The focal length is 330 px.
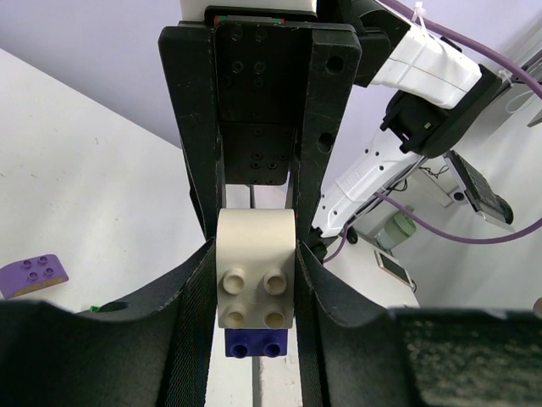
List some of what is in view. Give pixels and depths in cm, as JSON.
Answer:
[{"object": "dark purple brick", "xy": [257, 343], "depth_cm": 14.5}]

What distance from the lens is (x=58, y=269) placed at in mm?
382

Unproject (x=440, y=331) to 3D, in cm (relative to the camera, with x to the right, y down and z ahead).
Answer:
(1.7, 1.3, 3.3)

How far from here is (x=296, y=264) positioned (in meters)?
0.12

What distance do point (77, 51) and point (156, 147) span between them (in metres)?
0.23

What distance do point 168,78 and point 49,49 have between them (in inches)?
26.17

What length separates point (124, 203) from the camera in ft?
1.78

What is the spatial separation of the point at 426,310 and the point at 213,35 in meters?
0.14

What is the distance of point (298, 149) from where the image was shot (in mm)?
159

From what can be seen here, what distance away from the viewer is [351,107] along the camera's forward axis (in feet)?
2.55

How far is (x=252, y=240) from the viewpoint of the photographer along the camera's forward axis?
13.3cm

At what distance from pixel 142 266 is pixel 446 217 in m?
0.95

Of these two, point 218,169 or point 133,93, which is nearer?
point 218,169

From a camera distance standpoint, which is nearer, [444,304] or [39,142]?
[39,142]

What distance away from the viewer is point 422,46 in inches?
12.31

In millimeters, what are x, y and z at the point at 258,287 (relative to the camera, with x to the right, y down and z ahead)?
(-4, 33, 133)

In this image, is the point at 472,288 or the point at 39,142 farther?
the point at 472,288

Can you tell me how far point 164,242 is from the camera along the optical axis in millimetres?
539
